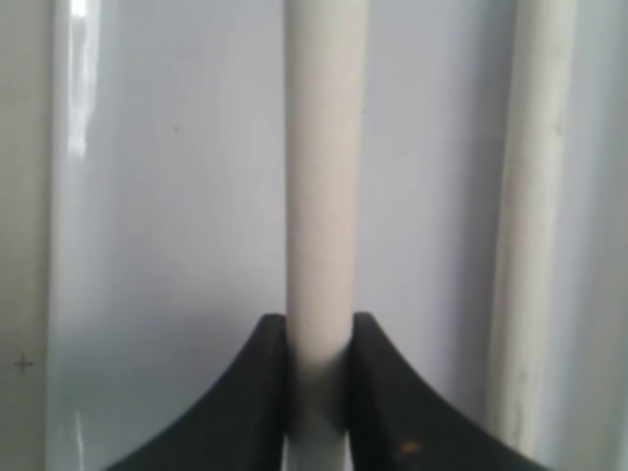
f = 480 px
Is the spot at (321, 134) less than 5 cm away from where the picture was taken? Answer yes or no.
no

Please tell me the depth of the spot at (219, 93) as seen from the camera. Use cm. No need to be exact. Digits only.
16

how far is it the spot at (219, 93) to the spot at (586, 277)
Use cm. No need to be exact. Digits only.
12

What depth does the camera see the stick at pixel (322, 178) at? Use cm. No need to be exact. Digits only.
8

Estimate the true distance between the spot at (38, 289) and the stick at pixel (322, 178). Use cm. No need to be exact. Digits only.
16

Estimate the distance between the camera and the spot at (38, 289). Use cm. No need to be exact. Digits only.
19

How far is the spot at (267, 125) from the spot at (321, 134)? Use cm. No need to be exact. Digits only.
8

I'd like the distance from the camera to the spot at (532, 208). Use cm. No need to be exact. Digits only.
13

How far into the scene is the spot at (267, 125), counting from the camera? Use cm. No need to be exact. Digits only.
16

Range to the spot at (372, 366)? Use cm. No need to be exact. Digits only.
9

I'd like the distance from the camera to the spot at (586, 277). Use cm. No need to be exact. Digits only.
13

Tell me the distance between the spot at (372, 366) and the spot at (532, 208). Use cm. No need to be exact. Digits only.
7

